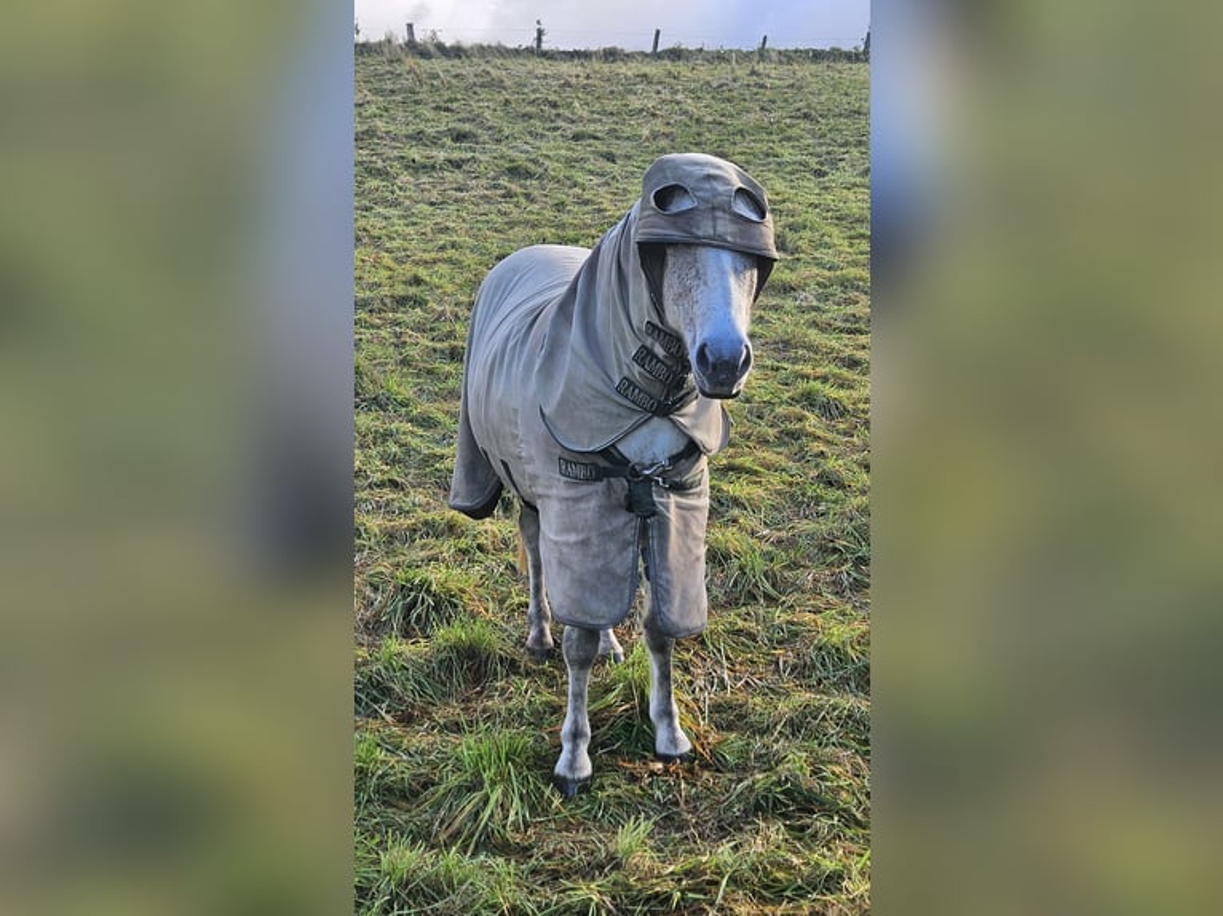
the grey horse blanket z distance from camera = 215cm
the chest strap at pixel 631,476 camera distance = 222cm
the chest strap at pixel 631,476 to the grey horse blanket at pixel 593,394 straight line = 21cm
